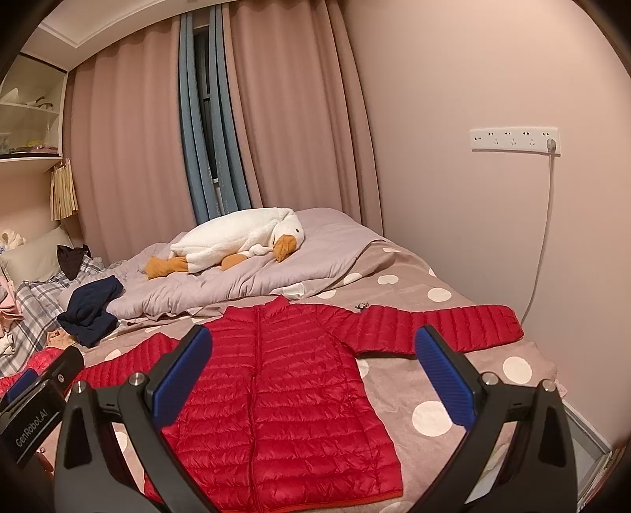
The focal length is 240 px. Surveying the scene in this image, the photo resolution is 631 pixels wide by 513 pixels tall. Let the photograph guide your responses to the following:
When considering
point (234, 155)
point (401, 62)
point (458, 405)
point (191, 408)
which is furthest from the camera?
point (234, 155)

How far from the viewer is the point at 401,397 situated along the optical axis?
33.5 cm

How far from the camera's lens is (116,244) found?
127.1 centimetres

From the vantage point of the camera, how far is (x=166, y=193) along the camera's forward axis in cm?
129.8

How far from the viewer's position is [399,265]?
0.76 meters

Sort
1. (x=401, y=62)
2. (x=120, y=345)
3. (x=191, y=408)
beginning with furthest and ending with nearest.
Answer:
(x=401, y=62), (x=120, y=345), (x=191, y=408)

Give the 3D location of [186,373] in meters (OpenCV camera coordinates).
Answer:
(-0.055, 0.049, 0.083)

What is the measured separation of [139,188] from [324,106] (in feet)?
4.33

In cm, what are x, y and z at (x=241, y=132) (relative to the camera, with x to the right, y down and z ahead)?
(-45.0, -74.9, 126.7)

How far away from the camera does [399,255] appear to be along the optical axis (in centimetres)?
77.7

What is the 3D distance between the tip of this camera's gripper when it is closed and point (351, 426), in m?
0.26

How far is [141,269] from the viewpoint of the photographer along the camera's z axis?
1015 millimetres

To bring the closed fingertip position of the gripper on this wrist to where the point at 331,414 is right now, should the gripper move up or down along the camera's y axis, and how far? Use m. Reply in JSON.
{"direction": "down", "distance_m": 0.197}

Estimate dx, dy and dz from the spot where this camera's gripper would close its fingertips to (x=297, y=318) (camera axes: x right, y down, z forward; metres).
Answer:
(-0.047, 0.108, 0.436)

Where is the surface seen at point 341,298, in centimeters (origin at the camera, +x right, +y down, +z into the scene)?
(6.8, 11.2, 65.4)

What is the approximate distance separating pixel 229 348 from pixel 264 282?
280 mm

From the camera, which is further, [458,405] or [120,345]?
[120,345]

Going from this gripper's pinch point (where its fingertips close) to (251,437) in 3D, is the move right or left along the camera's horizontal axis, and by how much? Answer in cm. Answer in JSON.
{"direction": "left", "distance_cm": 9.3}

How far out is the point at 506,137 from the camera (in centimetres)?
55.2

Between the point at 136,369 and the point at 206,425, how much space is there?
0.28m

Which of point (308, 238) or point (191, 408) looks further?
point (308, 238)

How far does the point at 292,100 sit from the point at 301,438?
1604 millimetres

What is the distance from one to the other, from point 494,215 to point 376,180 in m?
0.95

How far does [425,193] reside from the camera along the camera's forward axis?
1.13 metres

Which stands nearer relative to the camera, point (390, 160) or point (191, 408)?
point (191, 408)

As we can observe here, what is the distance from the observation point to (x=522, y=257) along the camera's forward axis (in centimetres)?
62.7

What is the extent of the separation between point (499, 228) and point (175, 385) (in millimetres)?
993
